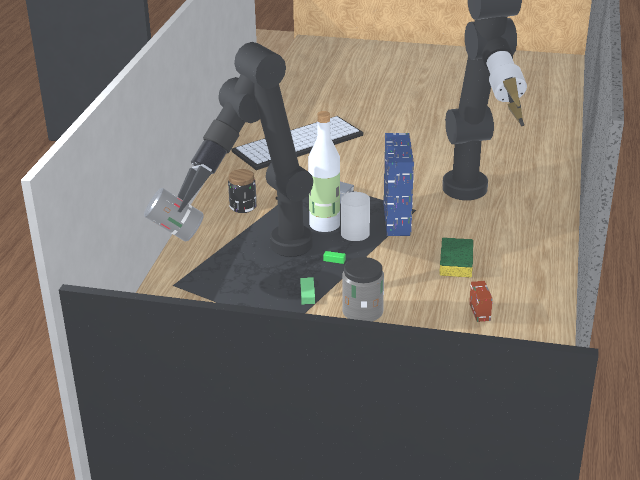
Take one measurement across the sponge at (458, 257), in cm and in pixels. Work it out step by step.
Actual span ≈ 7.1 cm
Endpoints: (441, 256), (472, 258)
Apparent span = sqrt((472 - 441)^2 + (258 - 256)^2) = 31 px
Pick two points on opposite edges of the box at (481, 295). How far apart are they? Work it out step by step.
Actual span ≈ 8.7 cm
Endpoints: (481, 281), (481, 321)
Apparent span = 321 - 281 = 40 px
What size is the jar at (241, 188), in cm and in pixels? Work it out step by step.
Actual span ≈ 10.8 cm
Endpoints: (241, 169), (243, 212)
Apparent span = sqrt((243 - 241)^2 + (212 - 169)^2) = 43 px
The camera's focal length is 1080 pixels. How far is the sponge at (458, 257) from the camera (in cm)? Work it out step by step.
Distance = focal length * actual span / apparent span = 1080 * 7.1 / 31 = 247.4 cm
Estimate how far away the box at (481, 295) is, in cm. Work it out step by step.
Distance = focal length * actual span / apparent span = 1080 * 8.7 / 40 = 234.9 cm
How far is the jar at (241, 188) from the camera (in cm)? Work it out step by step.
Distance = focal length * actual span / apparent span = 1080 * 10.8 / 43 = 271.3 cm
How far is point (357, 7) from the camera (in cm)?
364.1
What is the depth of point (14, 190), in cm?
417.1
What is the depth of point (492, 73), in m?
2.439
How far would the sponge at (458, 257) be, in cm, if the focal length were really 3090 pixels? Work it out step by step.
Distance = focal length * actual span / apparent span = 3090 * 7.1 / 31 = 707.7 cm
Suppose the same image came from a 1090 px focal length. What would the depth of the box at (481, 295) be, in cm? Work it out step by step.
Distance = focal length * actual span / apparent span = 1090 * 8.7 / 40 = 237.1 cm
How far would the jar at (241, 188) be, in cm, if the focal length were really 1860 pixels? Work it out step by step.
Distance = focal length * actual span / apparent span = 1860 * 10.8 / 43 = 467.2 cm
